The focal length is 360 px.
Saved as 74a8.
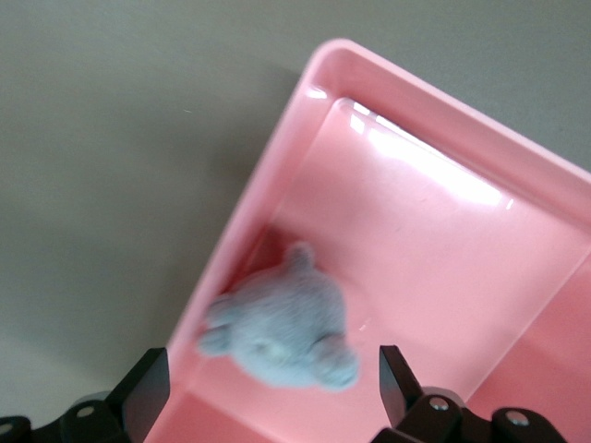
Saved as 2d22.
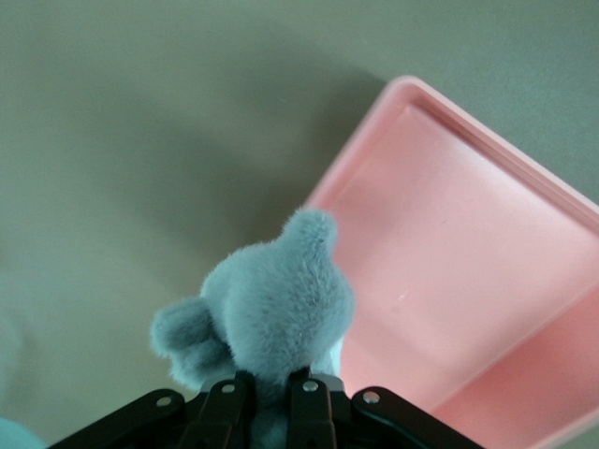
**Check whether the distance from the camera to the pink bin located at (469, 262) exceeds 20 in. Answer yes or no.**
No

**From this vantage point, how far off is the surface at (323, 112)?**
Around 13.1 in

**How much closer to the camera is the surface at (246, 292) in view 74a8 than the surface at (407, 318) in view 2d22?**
4.8 in

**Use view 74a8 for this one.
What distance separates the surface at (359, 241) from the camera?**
Around 11.0 in

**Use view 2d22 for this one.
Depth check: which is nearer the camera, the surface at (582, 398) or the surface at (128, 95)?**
The surface at (582, 398)

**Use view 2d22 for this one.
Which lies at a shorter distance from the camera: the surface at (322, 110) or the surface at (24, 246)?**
The surface at (322, 110)

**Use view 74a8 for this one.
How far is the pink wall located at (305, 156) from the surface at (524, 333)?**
Around 8.6 in

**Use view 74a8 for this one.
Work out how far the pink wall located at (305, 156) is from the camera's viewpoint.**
Around 10.6 in

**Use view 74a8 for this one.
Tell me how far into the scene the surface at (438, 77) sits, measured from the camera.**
Around 9.6 in

